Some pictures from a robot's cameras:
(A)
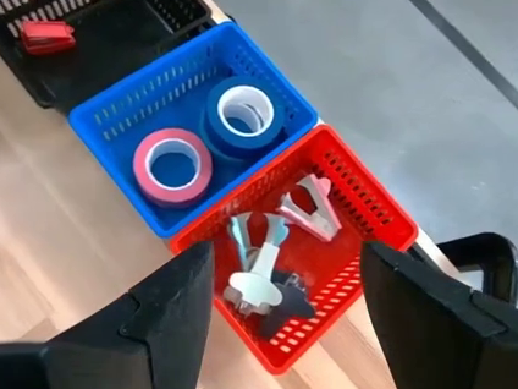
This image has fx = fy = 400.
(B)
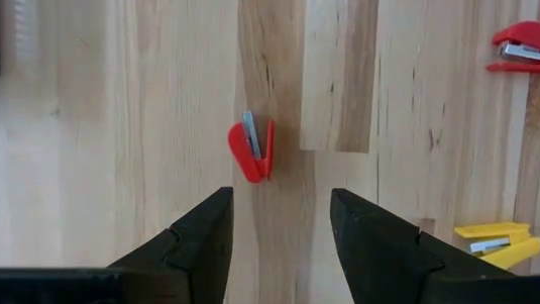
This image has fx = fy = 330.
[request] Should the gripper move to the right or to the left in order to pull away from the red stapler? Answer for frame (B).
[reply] left
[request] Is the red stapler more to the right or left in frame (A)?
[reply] left
